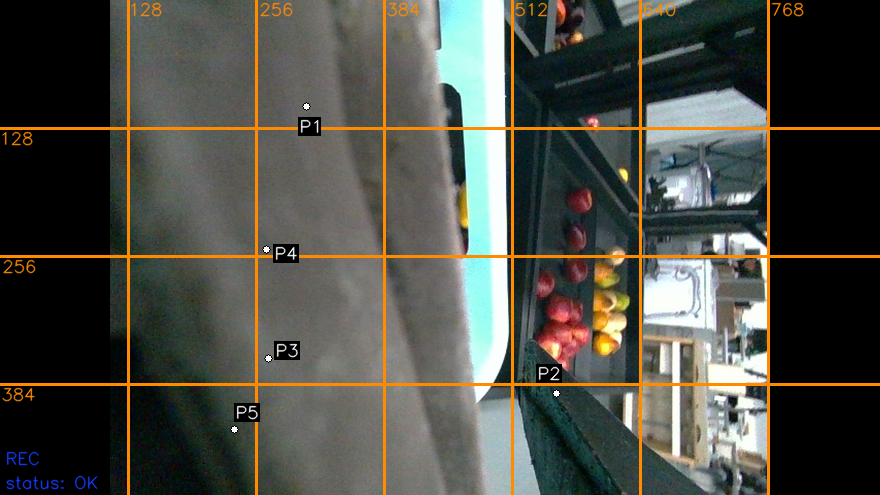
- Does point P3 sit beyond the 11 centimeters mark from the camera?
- no
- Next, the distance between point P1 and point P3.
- 5 centimeters
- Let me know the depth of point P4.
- 8 centimeters
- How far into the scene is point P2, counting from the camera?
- 8 centimeters
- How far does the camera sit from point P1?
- 9 centimeters
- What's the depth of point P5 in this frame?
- 8 centimeters
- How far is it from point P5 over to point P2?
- 6 centimeters
